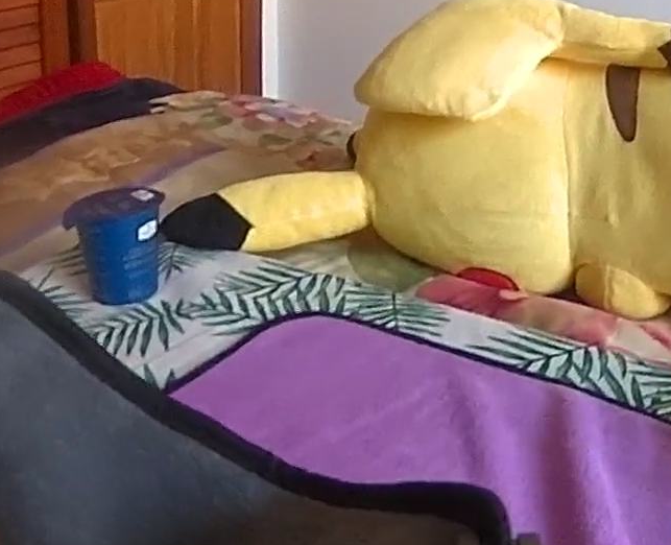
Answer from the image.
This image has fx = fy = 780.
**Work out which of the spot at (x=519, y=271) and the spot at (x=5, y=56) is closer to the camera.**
the spot at (x=519, y=271)

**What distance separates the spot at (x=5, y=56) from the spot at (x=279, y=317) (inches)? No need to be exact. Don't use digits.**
twenty-five inches

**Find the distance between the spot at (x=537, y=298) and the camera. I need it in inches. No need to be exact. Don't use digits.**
twenty-two inches

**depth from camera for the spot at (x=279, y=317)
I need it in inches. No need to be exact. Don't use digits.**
twenty inches

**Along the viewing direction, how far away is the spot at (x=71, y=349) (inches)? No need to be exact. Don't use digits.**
nine inches

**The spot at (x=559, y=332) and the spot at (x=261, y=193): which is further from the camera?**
the spot at (x=261, y=193)

